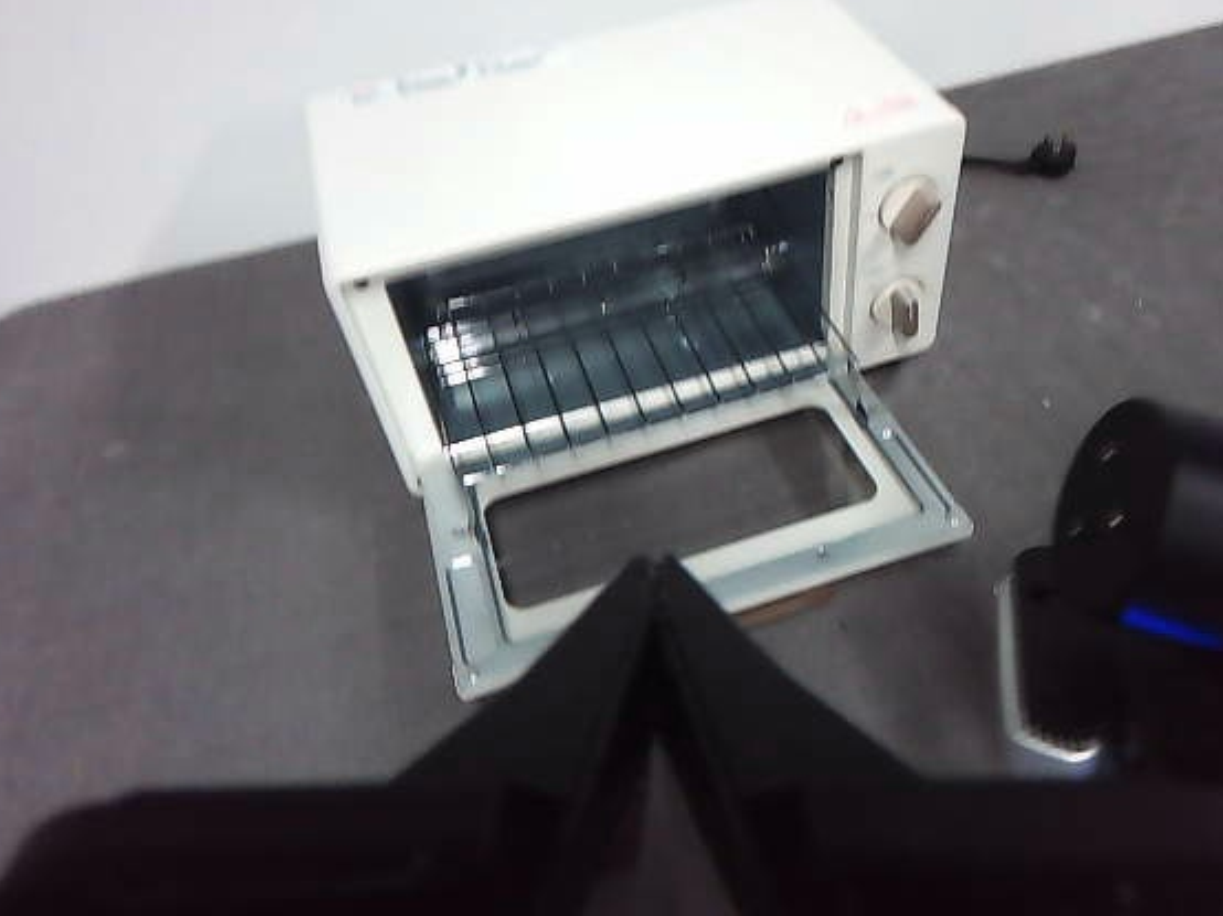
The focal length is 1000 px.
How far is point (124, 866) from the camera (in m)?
0.053
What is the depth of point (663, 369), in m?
0.677
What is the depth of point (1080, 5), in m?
0.967
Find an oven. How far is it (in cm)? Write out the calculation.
Pixel: (639, 98)
Endpoints: (374, 407), (952, 231)
Size in pixels = √((952 - 374)² + (407 - 231)²) = 604 px
Physical size ≈ 35.7 cm
Distance from the camera = focal length × physical size / size in pixels = 1000 × 35.7 / 604 = 59.1 cm
